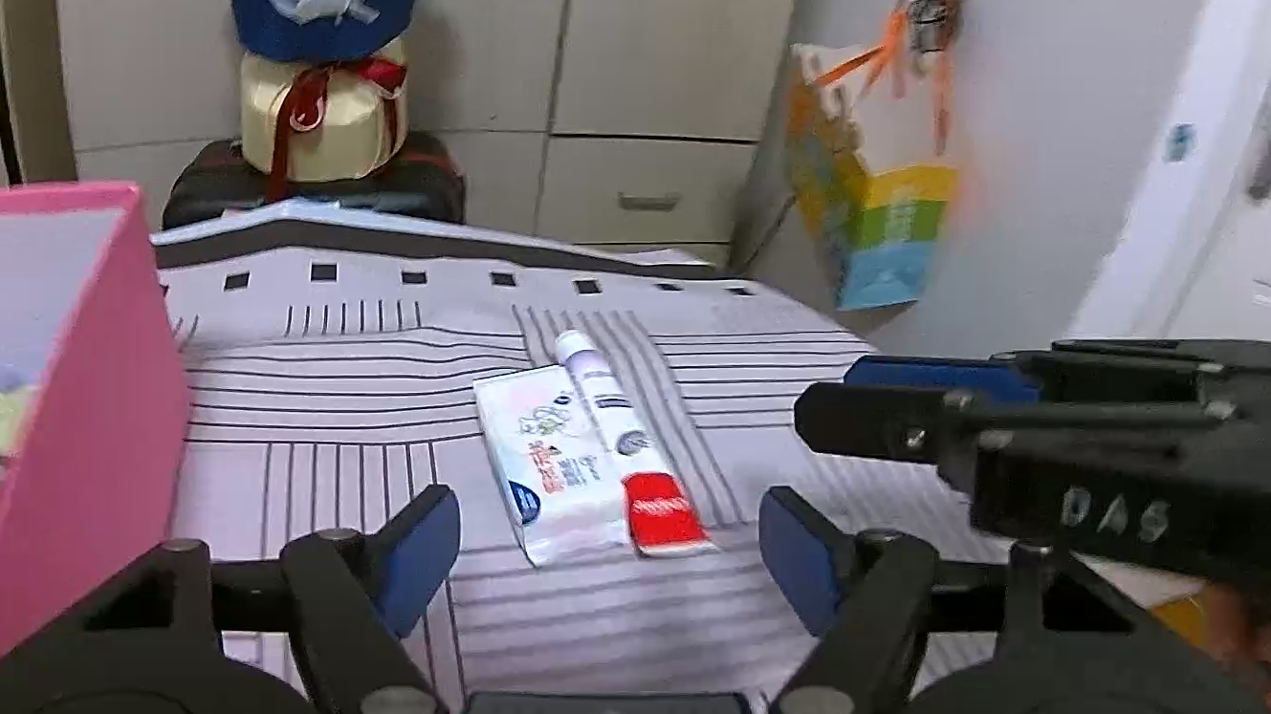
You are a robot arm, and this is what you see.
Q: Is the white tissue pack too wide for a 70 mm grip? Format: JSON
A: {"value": false}
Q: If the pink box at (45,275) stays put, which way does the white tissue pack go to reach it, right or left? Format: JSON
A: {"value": "left"}
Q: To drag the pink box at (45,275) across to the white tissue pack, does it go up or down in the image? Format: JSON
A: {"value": "down"}
